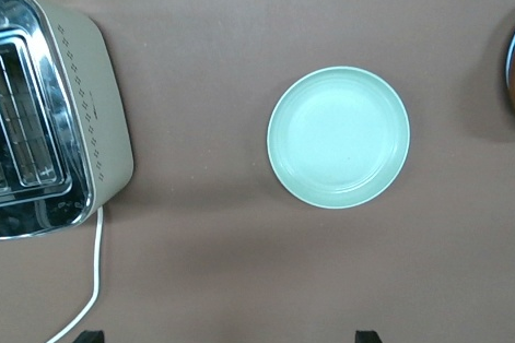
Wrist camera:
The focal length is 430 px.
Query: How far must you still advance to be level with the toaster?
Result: 28.4cm.
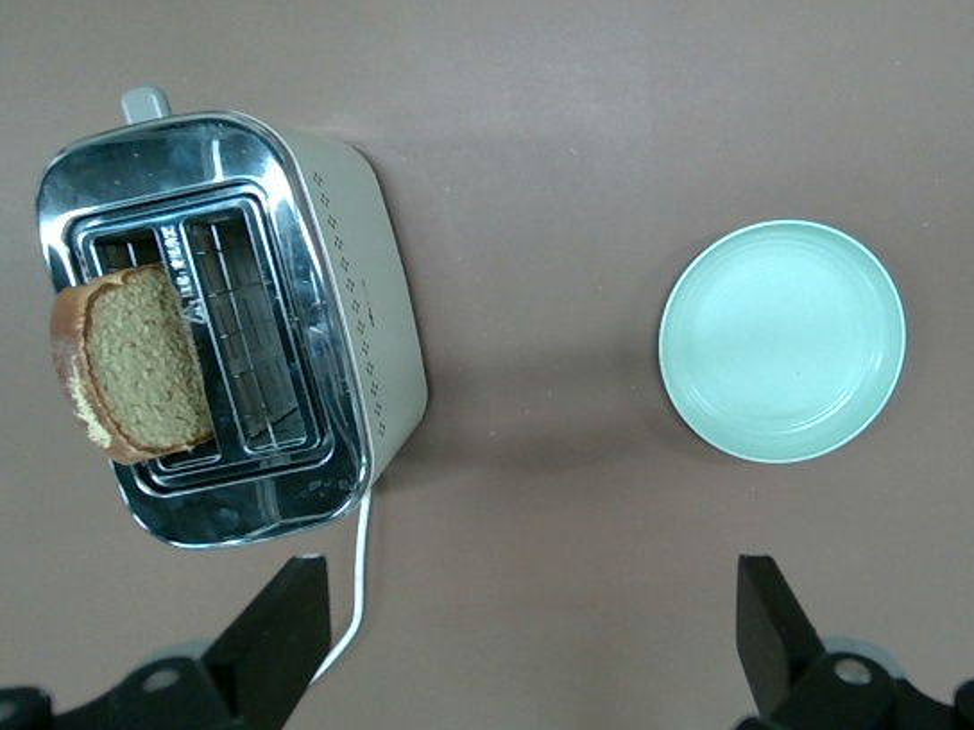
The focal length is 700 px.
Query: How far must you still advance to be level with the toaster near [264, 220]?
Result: 22.6cm.
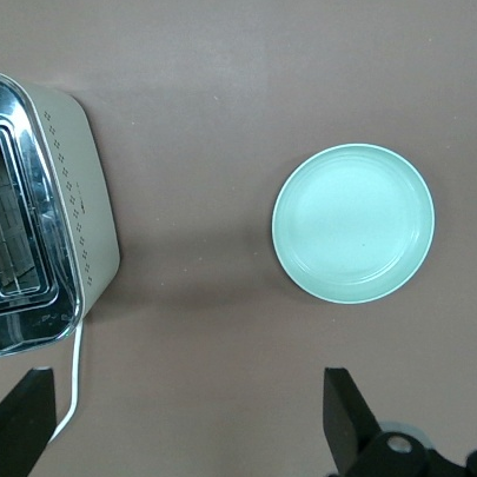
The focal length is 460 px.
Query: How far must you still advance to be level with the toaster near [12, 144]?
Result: 22.5cm.
